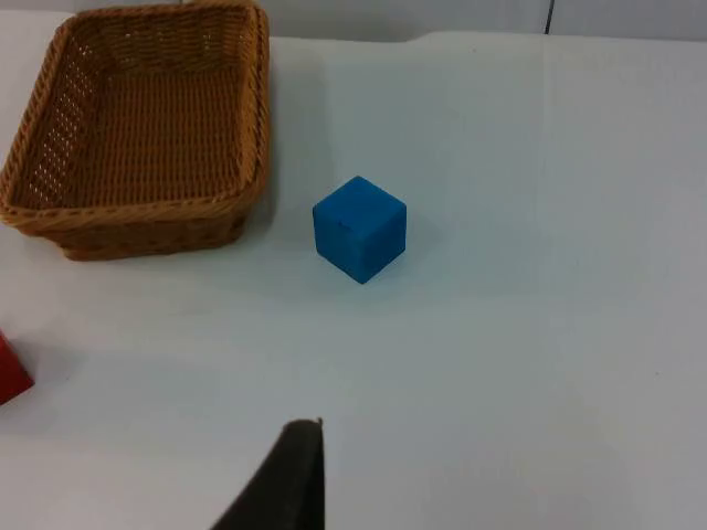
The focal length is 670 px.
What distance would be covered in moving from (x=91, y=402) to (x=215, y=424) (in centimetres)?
8.6

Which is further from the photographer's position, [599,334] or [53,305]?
[53,305]

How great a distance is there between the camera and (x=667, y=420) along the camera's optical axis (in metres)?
0.423

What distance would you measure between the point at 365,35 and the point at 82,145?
32.7 centimetres

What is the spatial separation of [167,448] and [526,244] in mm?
301

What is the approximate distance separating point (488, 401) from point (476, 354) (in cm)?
3.6

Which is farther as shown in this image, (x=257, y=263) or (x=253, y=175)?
(x=257, y=263)

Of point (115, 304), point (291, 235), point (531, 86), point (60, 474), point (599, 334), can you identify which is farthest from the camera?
point (531, 86)

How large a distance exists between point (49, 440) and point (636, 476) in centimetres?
35.9

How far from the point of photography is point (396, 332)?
472 millimetres

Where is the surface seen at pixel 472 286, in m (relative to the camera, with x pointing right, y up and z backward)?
(0.089, -0.002, -0.497)

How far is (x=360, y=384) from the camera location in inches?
17.55

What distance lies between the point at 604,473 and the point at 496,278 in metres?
0.158

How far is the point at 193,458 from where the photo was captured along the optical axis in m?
0.416

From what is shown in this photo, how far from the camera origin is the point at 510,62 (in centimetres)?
68.4

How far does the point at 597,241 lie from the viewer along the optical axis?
1.714ft

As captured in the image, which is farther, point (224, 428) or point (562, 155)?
point (562, 155)

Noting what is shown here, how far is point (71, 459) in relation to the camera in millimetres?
419

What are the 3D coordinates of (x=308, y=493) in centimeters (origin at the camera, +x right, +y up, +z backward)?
(-0.6, -2.9, -9.3)

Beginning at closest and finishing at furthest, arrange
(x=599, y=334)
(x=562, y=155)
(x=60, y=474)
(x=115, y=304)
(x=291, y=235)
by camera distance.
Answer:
(x=60, y=474) → (x=599, y=334) → (x=115, y=304) → (x=291, y=235) → (x=562, y=155)

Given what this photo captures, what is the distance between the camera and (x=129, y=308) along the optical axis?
1.621 ft

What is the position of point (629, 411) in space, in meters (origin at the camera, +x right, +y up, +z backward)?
(0.174, -0.080, -0.427)

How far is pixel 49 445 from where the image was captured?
426 millimetres
